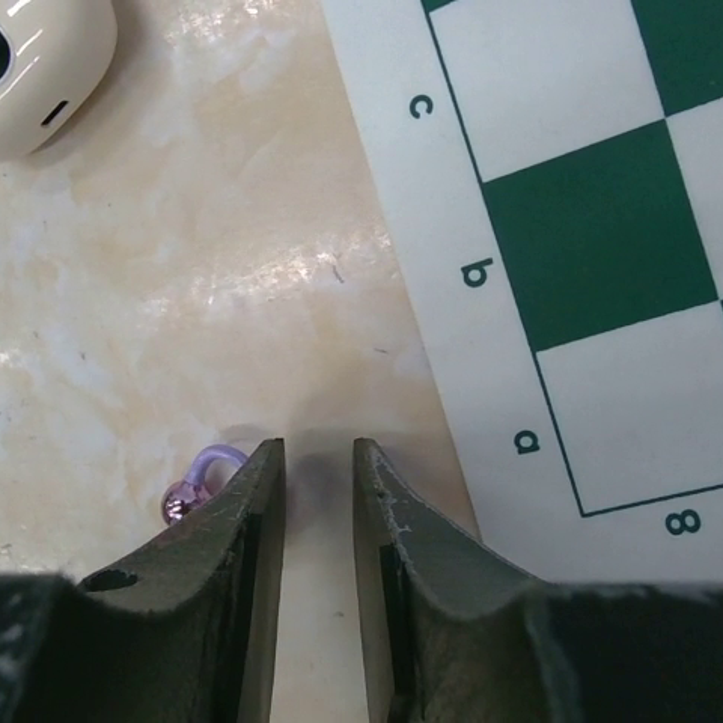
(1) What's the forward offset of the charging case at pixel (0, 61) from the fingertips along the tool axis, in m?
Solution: about 0.061 meters
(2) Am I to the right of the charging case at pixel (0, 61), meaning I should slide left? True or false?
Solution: true
